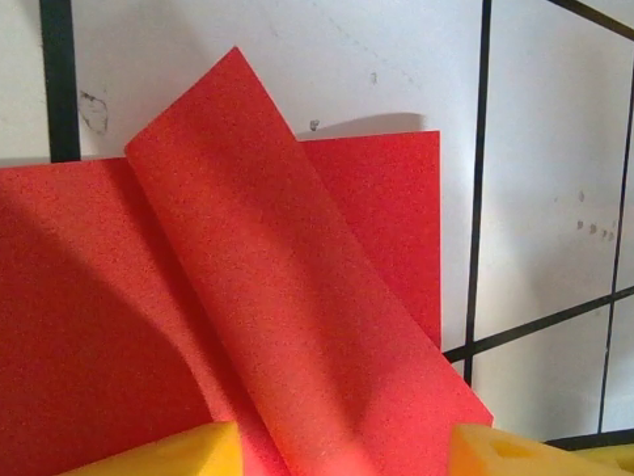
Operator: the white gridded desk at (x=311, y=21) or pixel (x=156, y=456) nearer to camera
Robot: Pixel (x=156, y=456) is closer.
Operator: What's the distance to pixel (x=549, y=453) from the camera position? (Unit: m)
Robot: Around 0.07 m.
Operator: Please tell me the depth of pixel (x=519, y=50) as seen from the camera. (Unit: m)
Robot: Close to 0.14 m.
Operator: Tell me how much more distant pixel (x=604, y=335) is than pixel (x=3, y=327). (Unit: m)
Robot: About 0.13 m.
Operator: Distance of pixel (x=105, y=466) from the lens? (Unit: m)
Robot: Around 0.07 m.
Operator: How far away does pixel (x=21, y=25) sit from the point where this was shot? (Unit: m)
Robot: Estimated at 0.07 m.
